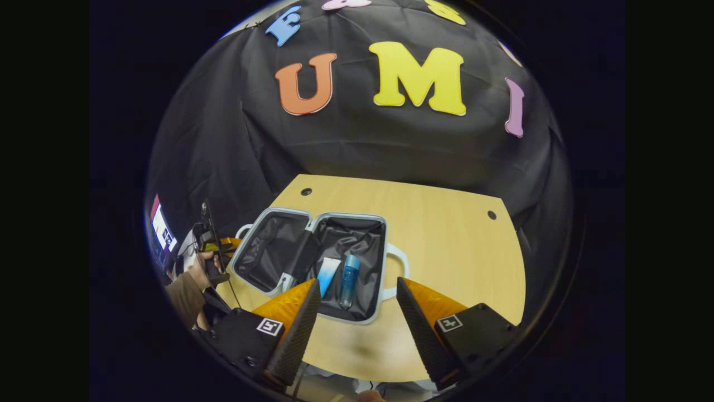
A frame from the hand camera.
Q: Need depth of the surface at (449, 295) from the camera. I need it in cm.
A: 34.7 centimeters
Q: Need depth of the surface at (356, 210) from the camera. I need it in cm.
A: 64.0 centimeters
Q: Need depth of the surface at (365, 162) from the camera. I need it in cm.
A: 75.6 centimeters
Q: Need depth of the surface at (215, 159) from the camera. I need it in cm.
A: 69.0 centimeters
